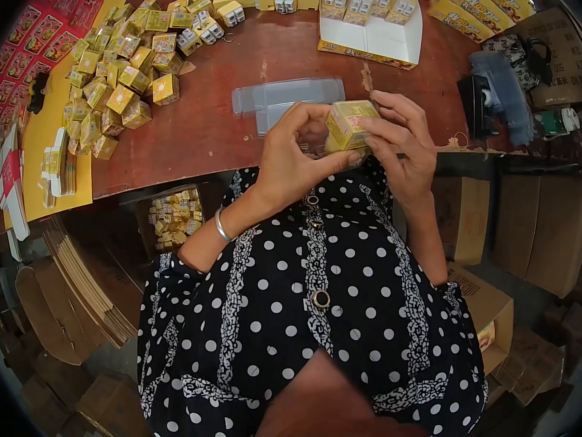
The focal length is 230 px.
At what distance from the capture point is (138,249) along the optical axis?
2.494 ft

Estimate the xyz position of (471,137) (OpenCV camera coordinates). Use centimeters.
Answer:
(41.5, -18.4, 37.2)

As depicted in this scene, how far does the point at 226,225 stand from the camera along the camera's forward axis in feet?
0.950

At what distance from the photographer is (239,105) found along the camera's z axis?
0.356 meters

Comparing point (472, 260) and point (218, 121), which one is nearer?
point (218, 121)

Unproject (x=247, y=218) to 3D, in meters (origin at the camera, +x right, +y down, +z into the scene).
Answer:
(-0.054, 0.000, 0.277)

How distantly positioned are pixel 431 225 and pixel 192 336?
0.329m

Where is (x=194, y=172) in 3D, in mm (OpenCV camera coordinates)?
(-180, -83, 383)

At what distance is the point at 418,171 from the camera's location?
21.1cm

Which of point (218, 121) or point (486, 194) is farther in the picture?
point (486, 194)

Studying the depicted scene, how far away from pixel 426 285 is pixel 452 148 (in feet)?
1.141

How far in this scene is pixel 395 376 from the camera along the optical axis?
0.477 feet

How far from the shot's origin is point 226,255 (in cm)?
24.6

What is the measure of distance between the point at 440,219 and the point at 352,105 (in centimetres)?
92.5

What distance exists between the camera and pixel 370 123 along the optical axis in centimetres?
20.4

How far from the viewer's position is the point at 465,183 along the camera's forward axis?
762 millimetres

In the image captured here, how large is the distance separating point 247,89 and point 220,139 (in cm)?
10.4

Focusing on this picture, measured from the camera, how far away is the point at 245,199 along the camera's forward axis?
0.277m

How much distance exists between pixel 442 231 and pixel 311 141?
906mm

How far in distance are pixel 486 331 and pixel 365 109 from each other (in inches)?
38.63
